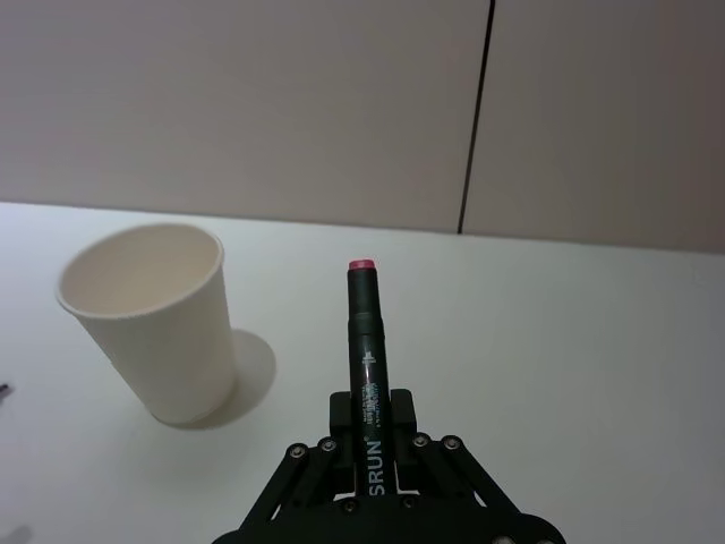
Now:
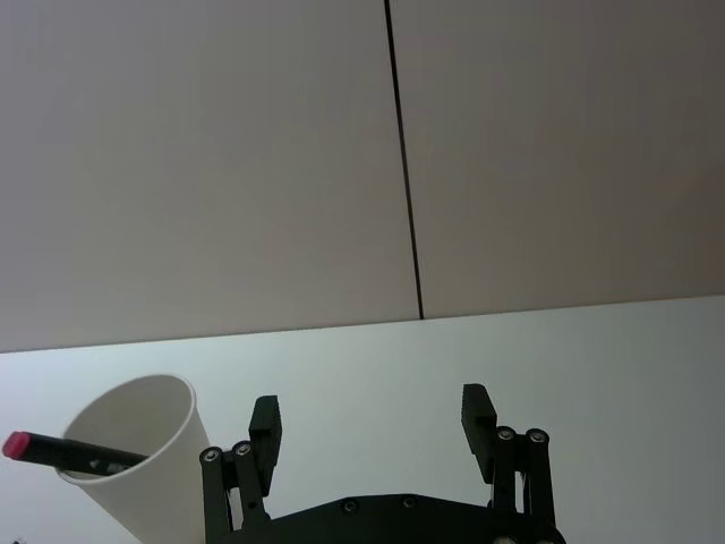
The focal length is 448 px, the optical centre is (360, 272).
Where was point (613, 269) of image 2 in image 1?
[657, 154]
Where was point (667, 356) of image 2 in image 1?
[694, 253]
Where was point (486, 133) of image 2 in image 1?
out of view
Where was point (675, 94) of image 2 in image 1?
out of view
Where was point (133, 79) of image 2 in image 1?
out of view
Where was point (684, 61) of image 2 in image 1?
out of view
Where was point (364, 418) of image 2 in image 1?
hidden
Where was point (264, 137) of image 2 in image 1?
out of view
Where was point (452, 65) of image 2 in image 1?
out of view
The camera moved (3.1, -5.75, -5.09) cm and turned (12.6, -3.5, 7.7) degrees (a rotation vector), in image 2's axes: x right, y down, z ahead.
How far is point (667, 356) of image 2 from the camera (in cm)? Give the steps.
Match in image 1: (694, 253)
Lens distortion: small
Corrected for the turn = (694, 253) rotated by (-12.6, 3.5, -7.7) degrees = (741, 304)
Shift in x = 741 − 667 = 74 px
Pixels from centre = 741 − 360 = 381 px
Depth = (focal length × move right − pixels from centre × move ahead) ÷ shift = (448 × 3.1 − 381 × (-5.09)) ÷ 74 = (1388.8 − (-1939.29)) ÷ 74 = 3328.09 ÷ 74 = 45.0 cm
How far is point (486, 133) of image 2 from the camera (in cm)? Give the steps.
Match in image 1: out of view, so can't triangulate
Depth ≈ 42.2 cm
